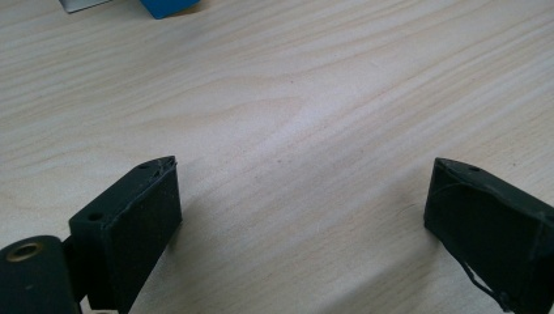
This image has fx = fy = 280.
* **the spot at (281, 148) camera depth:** 11 cm
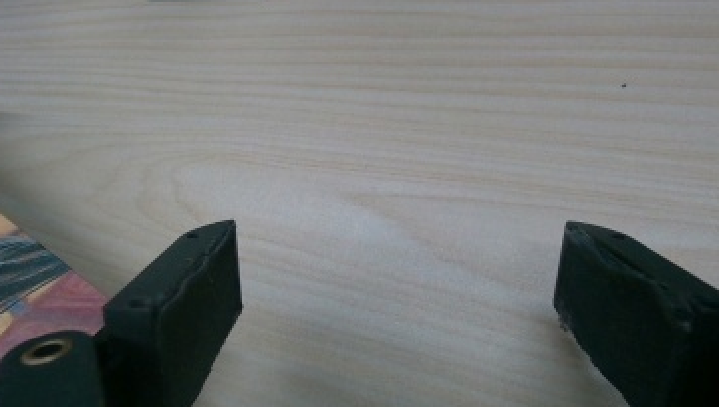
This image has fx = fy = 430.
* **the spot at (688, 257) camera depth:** 11 cm
